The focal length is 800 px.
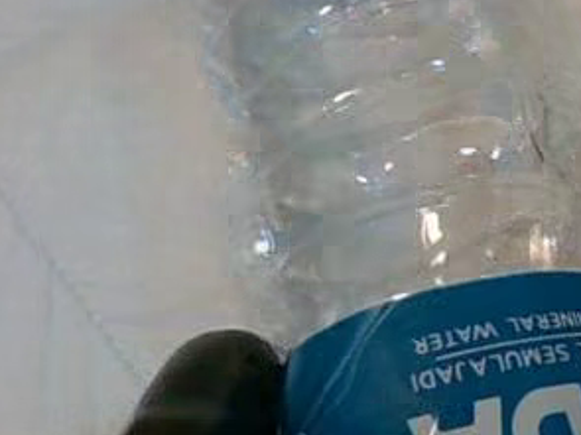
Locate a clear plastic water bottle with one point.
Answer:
[459, 327]

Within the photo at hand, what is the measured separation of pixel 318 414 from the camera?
86mm

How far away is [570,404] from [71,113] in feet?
0.368

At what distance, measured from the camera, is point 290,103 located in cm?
12.8

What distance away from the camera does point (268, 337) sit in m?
0.113

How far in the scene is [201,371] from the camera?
8.5 centimetres

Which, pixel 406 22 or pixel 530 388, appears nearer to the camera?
pixel 530 388

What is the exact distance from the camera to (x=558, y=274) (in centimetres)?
8.8

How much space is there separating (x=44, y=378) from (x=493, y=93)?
0.277 feet

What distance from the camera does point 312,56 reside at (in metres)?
0.127

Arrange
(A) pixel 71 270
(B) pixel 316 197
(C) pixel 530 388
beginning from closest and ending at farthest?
(C) pixel 530 388
(B) pixel 316 197
(A) pixel 71 270

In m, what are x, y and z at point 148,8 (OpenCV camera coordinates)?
(-0.026, -0.039, 0.161)

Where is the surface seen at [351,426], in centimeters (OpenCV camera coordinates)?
(0.6, 2.2, 8.3)

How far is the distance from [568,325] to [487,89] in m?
0.047

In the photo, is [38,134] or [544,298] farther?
[38,134]

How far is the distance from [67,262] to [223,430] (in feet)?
0.246

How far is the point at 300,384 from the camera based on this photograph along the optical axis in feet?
0.295

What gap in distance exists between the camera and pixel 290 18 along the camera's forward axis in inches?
5.24
